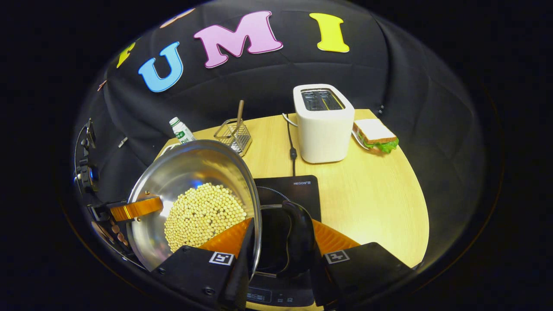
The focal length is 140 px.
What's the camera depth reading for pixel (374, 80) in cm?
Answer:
51.4
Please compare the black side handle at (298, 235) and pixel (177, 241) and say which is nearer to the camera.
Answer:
black side handle at (298, 235)
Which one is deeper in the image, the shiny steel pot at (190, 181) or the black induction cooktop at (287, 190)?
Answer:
black induction cooktop
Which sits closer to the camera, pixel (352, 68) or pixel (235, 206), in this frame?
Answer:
pixel (235, 206)
